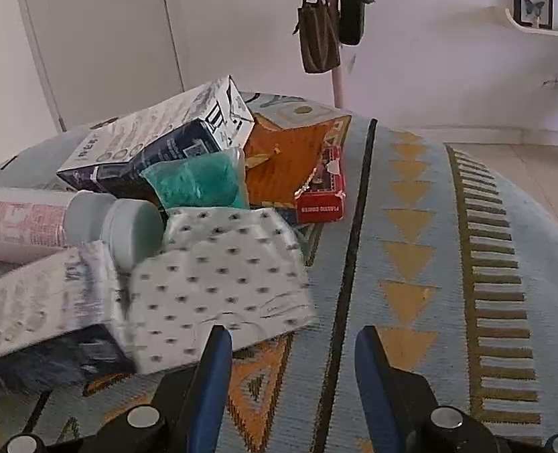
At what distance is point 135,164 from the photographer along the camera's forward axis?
9.18 inches

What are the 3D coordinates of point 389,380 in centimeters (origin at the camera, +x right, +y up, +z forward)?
(2.4, -3.4, 8.5)

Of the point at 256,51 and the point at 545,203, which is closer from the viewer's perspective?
the point at 545,203

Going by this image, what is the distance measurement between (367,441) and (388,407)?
79 mm

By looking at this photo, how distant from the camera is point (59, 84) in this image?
1.83 m

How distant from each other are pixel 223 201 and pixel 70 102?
2.10 m

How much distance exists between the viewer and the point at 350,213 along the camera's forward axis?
245mm

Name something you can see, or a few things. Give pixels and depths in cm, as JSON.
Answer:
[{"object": "small red box", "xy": [323, 191], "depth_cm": 23.7}]

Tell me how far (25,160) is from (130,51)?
159.0cm

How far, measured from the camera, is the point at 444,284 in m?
0.19

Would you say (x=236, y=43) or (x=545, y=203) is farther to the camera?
(x=236, y=43)

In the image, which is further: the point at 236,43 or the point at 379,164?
the point at 236,43

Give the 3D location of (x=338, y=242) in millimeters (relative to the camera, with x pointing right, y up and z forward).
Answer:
(33, -9, 229)

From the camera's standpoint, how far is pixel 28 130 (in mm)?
1769

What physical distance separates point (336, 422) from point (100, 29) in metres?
1.99

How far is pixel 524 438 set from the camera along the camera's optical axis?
0.13 metres

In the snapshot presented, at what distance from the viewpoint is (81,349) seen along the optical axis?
147 millimetres

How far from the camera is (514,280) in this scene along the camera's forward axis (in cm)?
18.7
